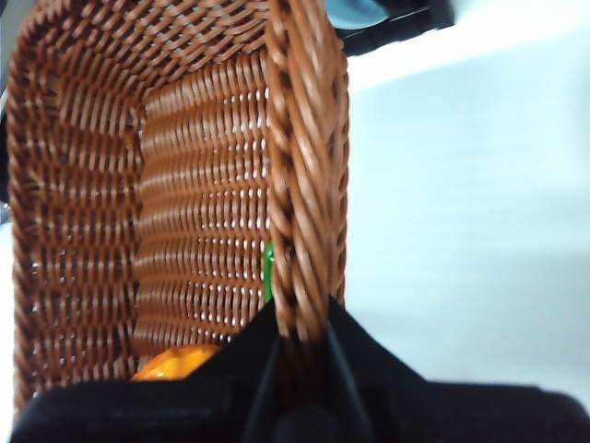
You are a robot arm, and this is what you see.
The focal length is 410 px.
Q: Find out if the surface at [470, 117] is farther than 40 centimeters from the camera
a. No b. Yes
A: a
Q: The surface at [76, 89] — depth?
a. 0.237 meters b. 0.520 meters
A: a
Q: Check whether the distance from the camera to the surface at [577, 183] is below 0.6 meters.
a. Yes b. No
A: a
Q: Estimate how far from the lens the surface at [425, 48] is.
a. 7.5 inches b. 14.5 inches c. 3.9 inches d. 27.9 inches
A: b
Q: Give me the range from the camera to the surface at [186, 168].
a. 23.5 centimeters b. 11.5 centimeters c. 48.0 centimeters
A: a
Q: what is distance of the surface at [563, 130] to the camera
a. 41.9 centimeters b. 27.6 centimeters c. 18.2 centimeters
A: b
